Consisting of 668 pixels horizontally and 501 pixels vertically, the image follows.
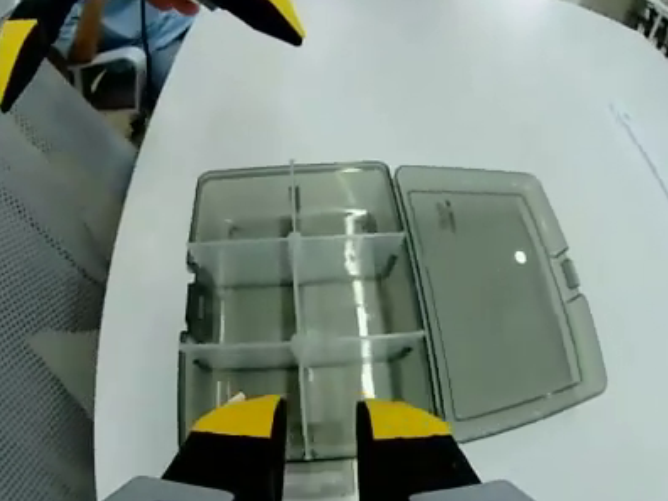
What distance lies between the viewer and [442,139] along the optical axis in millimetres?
287

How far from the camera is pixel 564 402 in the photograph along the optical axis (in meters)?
0.156

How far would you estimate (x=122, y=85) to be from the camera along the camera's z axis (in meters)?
0.881

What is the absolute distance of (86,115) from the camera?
0.224m

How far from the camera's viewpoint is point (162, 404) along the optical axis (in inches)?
7.02

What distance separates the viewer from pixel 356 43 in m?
0.365

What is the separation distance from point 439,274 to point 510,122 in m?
0.211

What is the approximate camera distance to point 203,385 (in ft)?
0.562

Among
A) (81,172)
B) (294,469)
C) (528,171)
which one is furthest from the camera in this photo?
(528,171)

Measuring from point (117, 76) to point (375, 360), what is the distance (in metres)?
1.180

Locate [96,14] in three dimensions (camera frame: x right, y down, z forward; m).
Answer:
(-0.589, -0.590, 0.598)

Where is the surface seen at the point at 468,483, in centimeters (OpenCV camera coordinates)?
(3.0, 5.2, 6.3)

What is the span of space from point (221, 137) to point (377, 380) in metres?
0.225

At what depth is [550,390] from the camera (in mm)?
165

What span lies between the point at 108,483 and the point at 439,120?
378 millimetres

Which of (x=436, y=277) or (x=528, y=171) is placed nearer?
(x=436, y=277)

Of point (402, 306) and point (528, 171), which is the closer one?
point (402, 306)

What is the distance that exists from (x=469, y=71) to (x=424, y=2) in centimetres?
21.3

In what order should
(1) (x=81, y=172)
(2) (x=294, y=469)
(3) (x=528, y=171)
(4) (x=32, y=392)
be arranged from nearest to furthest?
1. (2) (x=294, y=469)
2. (4) (x=32, y=392)
3. (1) (x=81, y=172)
4. (3) (x=528, y=171)

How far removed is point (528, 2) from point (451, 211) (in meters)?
0.664

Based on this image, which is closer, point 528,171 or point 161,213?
point 161,213

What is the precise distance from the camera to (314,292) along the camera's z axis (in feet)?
0.710

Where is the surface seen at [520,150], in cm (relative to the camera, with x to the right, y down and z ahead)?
(17.2, -9.0, 28.8)
